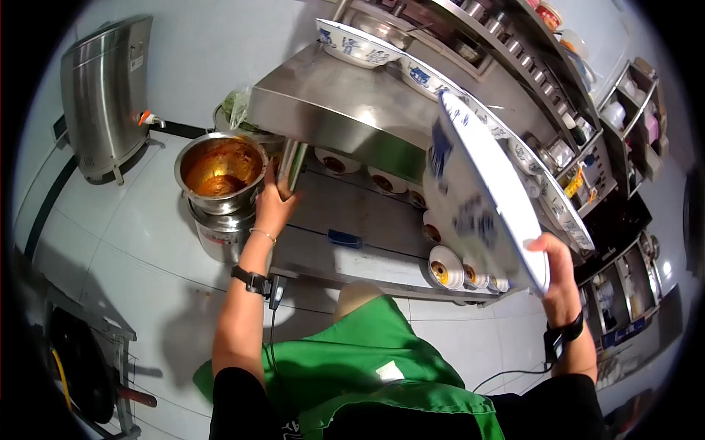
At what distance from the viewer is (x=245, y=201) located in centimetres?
61.9

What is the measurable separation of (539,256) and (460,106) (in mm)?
231

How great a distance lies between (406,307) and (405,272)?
248 millimetres

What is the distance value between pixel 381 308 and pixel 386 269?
0.39 meters

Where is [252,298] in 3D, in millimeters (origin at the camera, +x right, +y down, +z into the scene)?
(-187, 138, 354)

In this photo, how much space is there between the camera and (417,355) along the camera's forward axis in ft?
1.48

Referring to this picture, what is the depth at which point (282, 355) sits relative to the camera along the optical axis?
0.41 meters

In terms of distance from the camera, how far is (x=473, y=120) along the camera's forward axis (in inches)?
10.80

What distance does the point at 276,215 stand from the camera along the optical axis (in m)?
0.41

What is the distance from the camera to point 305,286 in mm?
919

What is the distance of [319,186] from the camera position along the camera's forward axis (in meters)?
0.98

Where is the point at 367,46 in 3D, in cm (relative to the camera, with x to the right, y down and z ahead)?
(2.3, -41.9, 42.4)

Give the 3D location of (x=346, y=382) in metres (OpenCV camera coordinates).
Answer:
(-0.024, 0.354, 0.401)

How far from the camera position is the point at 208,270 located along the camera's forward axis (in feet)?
2.45

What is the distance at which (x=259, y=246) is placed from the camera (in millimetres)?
386

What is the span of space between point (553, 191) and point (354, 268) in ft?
2.46
